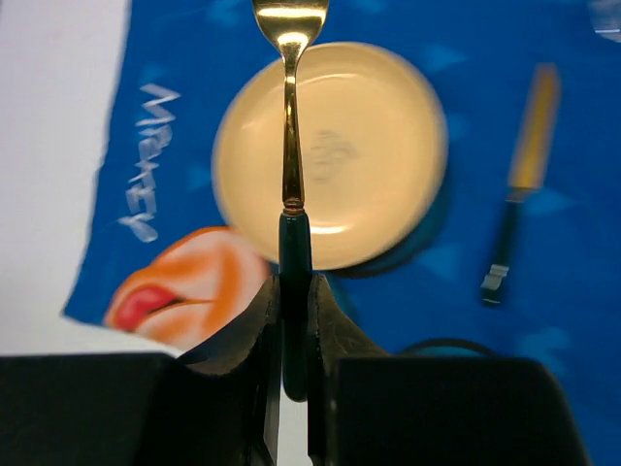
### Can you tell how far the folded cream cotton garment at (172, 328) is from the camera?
I don't see any folded cream cotton garment in this image.

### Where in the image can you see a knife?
(518, 184)

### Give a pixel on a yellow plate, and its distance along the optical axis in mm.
(331, 154), 349 mm

